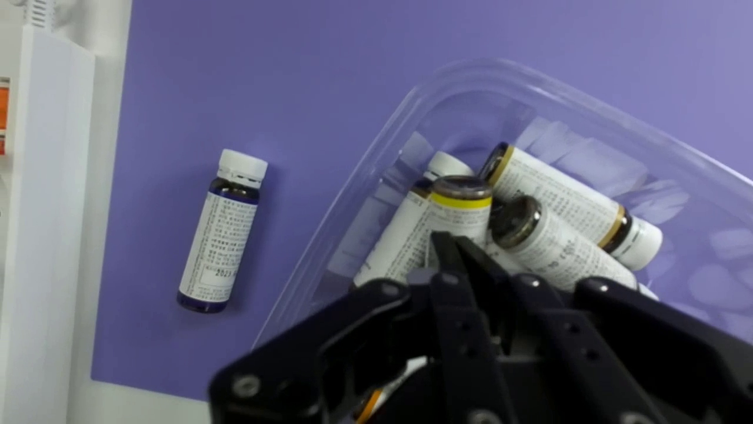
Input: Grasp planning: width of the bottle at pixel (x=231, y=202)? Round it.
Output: 2 cm
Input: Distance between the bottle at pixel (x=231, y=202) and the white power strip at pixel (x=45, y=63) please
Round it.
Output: 11 cm
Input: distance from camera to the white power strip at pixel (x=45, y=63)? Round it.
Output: 21 cm
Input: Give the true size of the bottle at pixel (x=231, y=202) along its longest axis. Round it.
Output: 8 cm
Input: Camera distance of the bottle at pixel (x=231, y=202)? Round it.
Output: 20 cm
